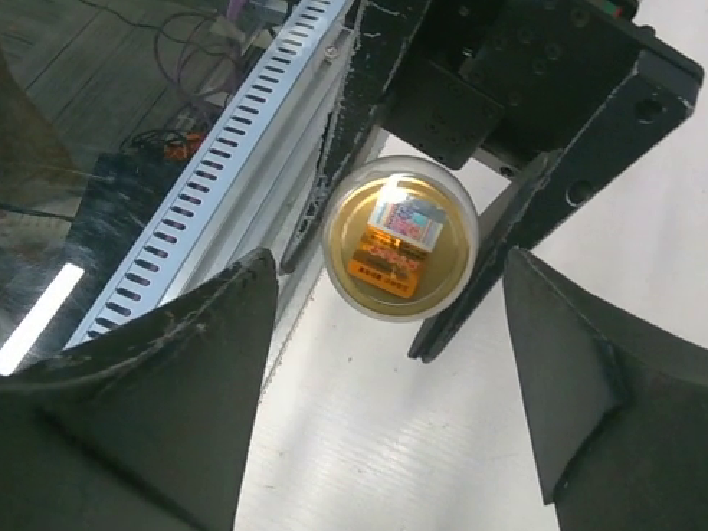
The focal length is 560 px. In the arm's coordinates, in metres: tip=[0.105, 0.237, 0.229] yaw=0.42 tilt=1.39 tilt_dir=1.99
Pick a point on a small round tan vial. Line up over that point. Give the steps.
Small round tan vial: at (402, 239)
Spot straight below the gripper: (391, 263)
Gap right in the picture ≈ 0.003 m
Gap up in the picture ≈ 0.003 m
Picture right, in the arm's axes = (cos(yaw), sin(yaw)) = (cos(0.42), sin(0.42)) = (0.913, 0.408)
Picture up, in the arm's axes = (-sin(yaw), cos(yaw)) = (-0.408, 0.913)
Move = gap right × picture right + gap up × picture up = 0.003 × (0.913, 0.408) + 0.003 × (-0.408, 0.913) = (0.002, 0.004) m
New position = tip + move = (0.105, 0.237) + (0.002, 0.004) = (0.107, 0.241) m
Length of the move = √(0.002² + 0.004²) = 0.004 m
Lined up to begin with (within 0.02 m)? 0.004 < 0.02, so yes
